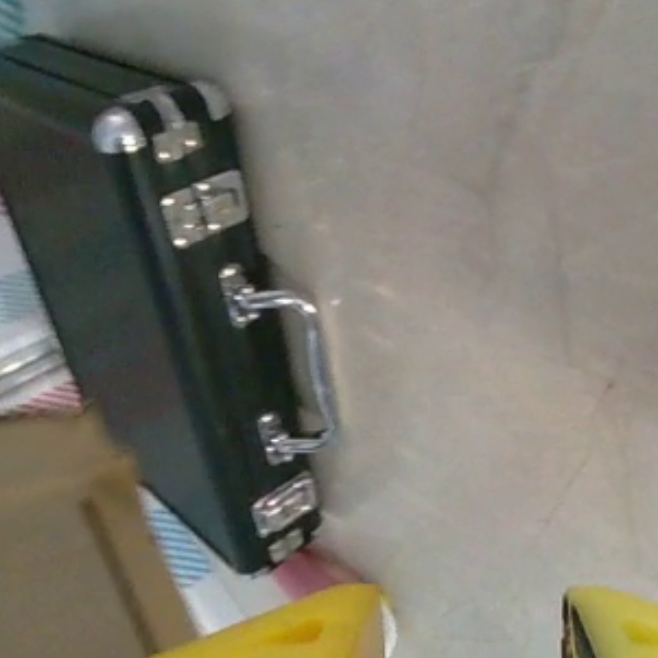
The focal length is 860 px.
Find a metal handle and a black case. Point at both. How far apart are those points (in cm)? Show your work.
Metal handle: pixel (245, 302), depth: about 43.1 cm
Black case: pixel (114, 156), depth: about 37.2 cm
Difference in the image plane: about 7.7 cm
Depth difference = 43.1 - 37.2 = 5.9 cm
Straight-line distance = sqrt(difference in the image plane^2 + depth difference^2) = sqrt(7.7^2 + 5.9^2) = 9.7 cm
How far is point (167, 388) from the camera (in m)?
0.46
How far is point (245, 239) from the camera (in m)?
0.43
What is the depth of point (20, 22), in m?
0.56
